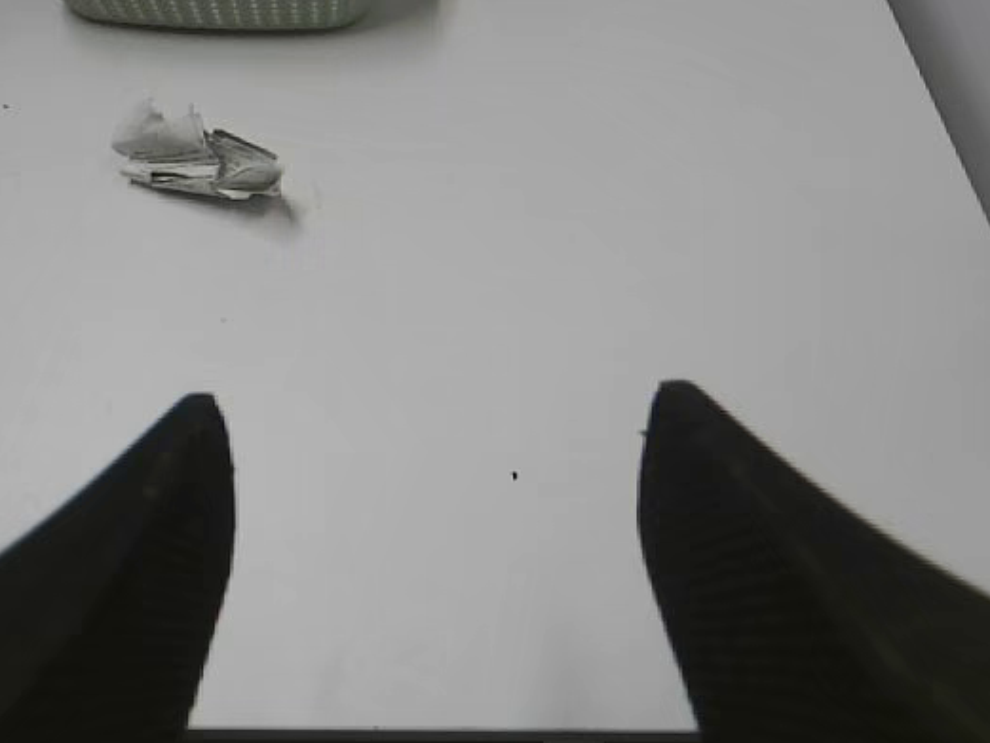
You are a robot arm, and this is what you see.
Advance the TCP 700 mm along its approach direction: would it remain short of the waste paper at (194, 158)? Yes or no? no
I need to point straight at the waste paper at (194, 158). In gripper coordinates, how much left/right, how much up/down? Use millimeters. To center the waste paper at (194, 158) on the tool axis, the gripper moves 110 mm left and 63 mm down.
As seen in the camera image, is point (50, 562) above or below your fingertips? Point (50, 562) appears below the fingertips in the camera image.
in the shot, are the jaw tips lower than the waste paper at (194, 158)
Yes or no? Yes.
